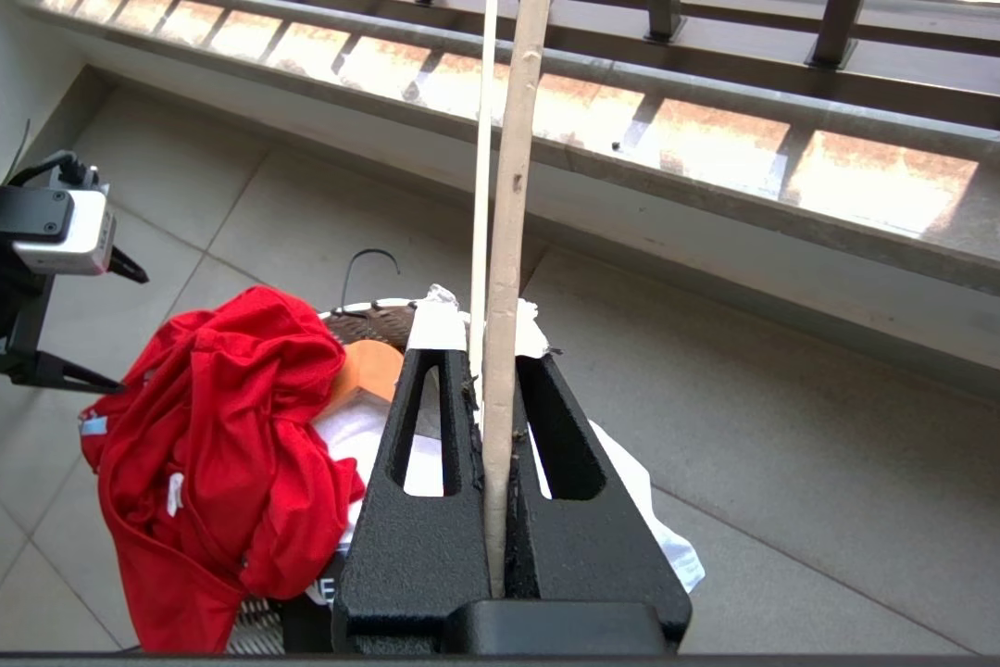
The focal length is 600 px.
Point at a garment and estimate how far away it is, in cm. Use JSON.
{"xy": [228, 492], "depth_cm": 44.2}
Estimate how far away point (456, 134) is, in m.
0.67
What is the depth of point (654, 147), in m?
0.53
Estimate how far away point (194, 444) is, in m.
0.44
